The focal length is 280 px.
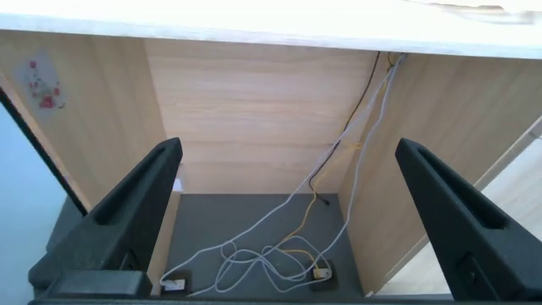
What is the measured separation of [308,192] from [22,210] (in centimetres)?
118.5

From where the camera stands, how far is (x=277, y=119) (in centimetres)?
100.2

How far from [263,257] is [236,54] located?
0.762 metres

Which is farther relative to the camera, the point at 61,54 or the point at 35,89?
the point at 61,54

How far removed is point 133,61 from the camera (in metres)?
0.713

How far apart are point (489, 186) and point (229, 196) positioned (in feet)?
3.086

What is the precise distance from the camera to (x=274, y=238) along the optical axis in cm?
116.4

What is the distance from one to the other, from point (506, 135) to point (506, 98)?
0.225 feet

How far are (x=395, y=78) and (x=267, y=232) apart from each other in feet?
2.475

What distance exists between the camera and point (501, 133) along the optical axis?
52.2 centimetres

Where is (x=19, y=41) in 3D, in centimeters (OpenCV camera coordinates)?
(-32.7, -15.4, 36.9)

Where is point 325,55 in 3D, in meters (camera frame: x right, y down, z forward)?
(0.170, -0.308, 0.840)

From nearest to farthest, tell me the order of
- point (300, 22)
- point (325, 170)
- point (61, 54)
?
1. point (300, 22)
2. point (61, 54)
3. point (325, 170)

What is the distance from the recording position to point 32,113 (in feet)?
1.297

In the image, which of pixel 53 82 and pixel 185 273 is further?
pixel 185 273

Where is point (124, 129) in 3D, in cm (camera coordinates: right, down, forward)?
(-34.6, -6.9, 67.2)

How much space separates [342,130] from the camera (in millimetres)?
1053

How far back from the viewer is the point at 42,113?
0.413 meters

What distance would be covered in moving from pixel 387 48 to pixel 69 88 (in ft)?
1.631

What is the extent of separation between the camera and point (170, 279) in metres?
1.044

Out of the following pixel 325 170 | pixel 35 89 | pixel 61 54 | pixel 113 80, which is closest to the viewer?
pixel 35 89

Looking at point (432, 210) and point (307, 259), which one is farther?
point (307, 259)

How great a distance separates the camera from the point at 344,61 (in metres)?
0.855
